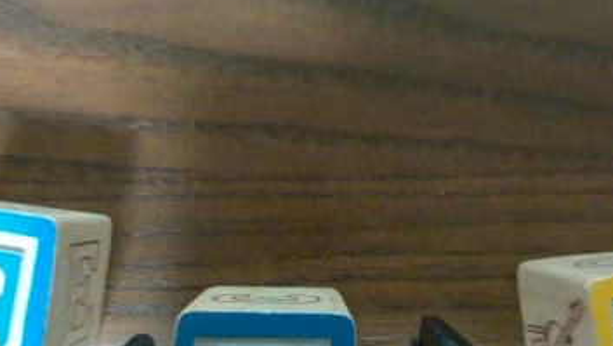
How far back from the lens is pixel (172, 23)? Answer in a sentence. It's roughly 0.128 meters from the lens.
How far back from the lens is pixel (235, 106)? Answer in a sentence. It's roughly 0.127 meters from the lens.
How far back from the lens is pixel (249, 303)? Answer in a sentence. It's roughly 0.100 meters from the lens.
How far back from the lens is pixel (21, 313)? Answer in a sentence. It's roughly 0.092 meters from the lens.
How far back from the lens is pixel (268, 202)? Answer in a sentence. It's roughly 0.125 meters from the lens.
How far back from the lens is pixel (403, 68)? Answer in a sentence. It's roughly 0.128 meters from the lens.
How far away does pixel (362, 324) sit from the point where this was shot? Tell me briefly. 0.123 meters, roughly.
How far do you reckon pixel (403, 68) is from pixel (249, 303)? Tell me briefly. Around 0.063 meters, point to point.
